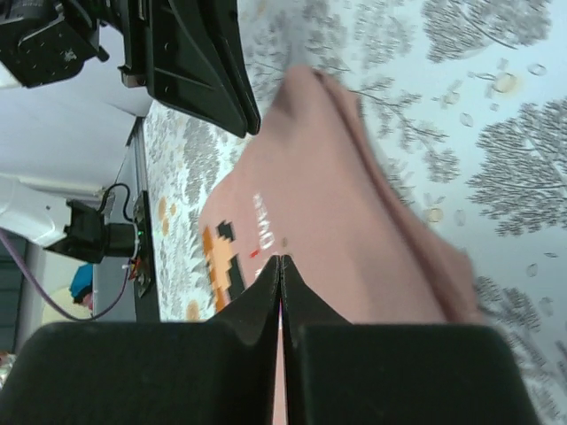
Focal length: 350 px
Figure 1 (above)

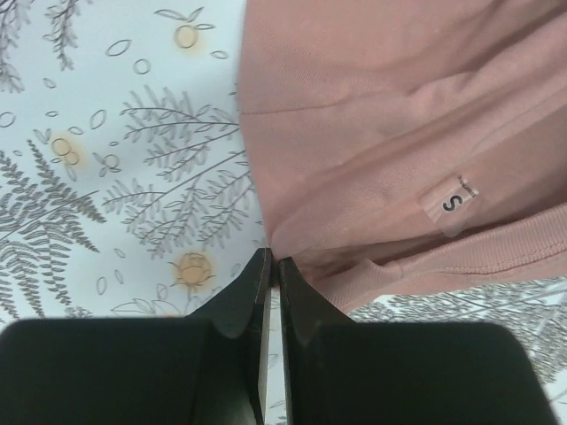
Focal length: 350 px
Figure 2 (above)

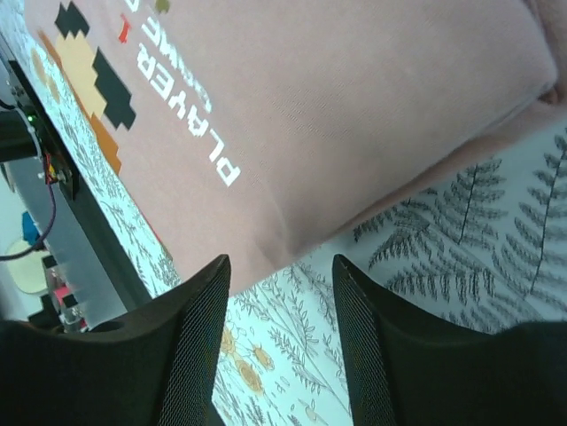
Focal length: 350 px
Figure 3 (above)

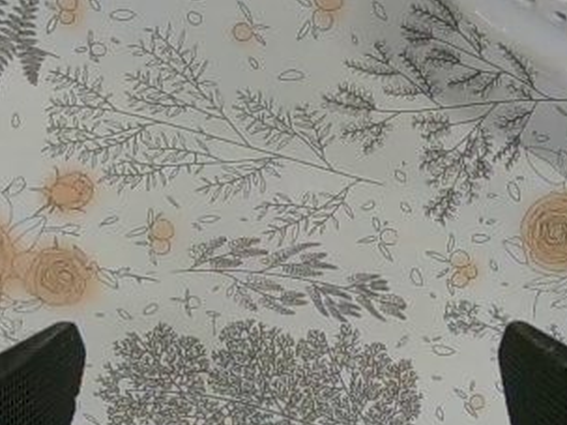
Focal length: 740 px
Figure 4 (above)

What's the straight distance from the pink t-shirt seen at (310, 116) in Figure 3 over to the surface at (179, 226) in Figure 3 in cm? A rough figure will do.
12 cm
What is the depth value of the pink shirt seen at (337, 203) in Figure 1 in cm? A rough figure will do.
21 cm
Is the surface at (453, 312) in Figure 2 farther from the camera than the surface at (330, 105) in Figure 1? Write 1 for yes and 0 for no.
0
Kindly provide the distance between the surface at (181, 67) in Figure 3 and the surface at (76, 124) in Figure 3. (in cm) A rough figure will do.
27 cm
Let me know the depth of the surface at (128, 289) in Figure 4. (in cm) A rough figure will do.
34 cm
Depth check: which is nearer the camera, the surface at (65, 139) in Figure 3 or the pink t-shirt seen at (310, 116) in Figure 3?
the pink t-shirt seen at (310, 116) in Figure 3
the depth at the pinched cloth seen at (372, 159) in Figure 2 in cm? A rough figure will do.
14 cm
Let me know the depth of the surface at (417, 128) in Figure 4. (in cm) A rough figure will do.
35 cm
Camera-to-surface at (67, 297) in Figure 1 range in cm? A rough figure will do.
223 cm
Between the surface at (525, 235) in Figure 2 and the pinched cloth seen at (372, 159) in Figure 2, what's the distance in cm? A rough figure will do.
7 cm
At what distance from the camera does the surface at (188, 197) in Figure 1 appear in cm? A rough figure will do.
48 cm
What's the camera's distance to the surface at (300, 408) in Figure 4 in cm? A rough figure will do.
35 cm
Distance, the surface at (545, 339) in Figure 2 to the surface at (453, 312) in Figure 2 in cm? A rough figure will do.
5 cm
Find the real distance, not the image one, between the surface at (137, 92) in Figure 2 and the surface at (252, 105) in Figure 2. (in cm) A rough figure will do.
5 cm
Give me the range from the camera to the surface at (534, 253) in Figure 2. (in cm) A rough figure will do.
14 cm
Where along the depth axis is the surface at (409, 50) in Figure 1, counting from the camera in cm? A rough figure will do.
21 cm
